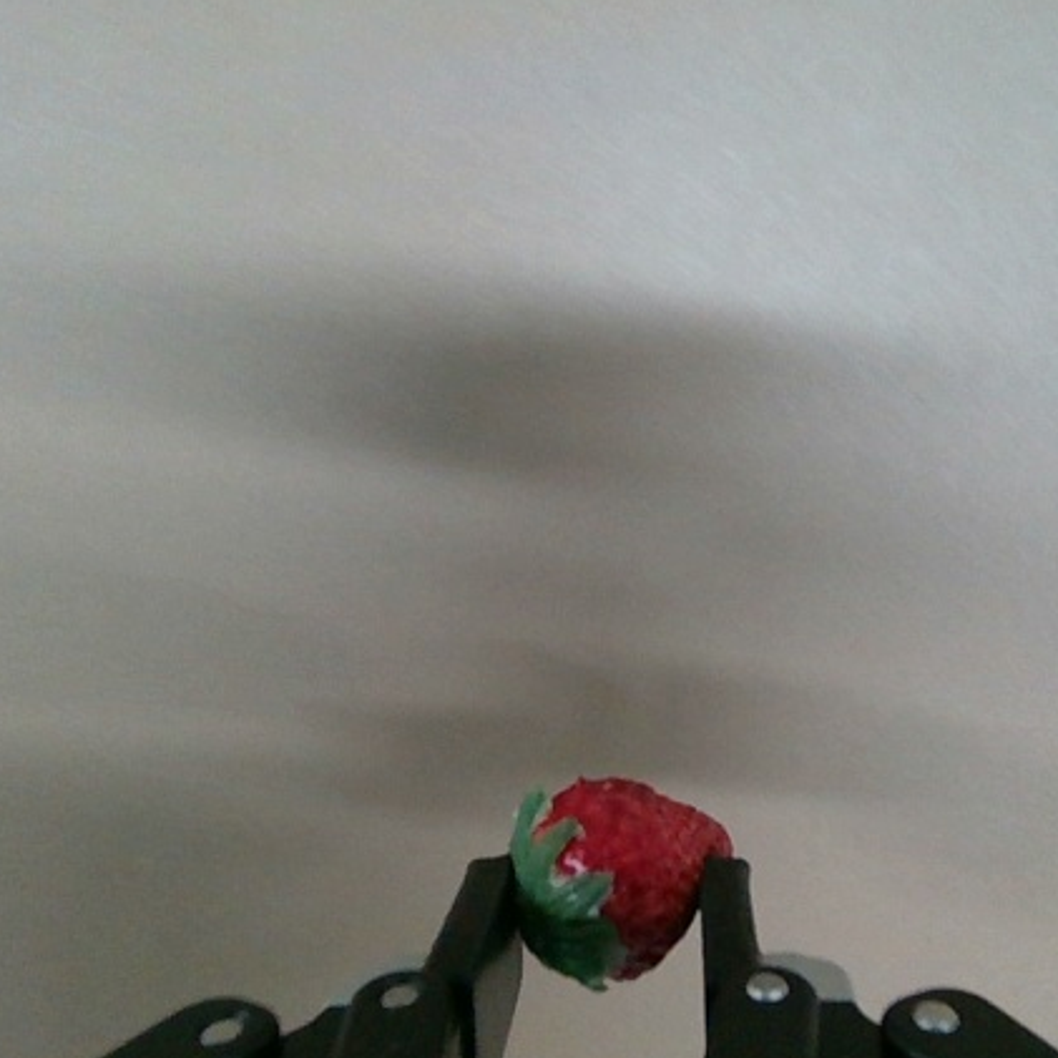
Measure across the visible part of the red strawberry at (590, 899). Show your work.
Real size ≈ 3.0 cm
Opposite edges: (555, 970), (646, 788)
Size in pixels = √((646 − 555)² + (970 − 788)²) = 203 px
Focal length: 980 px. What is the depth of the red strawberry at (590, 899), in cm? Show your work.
Distance from the camera = focal length × real size ÷ size in pixels = 980 × 3.0 ÷ 203 = 14.5 cm
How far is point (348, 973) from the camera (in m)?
0.243
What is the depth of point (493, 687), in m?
0.222
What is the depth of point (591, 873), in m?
0.142
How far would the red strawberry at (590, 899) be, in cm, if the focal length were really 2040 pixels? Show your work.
Distance from the camera = focal length × real size ÷ size in pixels = 2040 × 3.0 ÷ 203 = 30.1 cm
